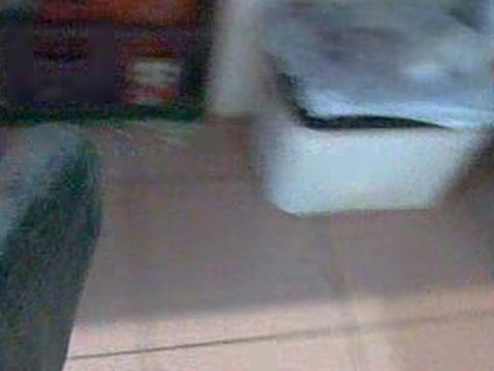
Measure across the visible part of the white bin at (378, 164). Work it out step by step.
True size: about 31.5 cm
Opposite edges: (254, 138), (453, 181)
Size in pixels = sqrt((453 - 254)^2 + (181 - 138)^2) = 204 px
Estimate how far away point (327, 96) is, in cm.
86.7
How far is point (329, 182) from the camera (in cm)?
99.5
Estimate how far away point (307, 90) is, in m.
0.875
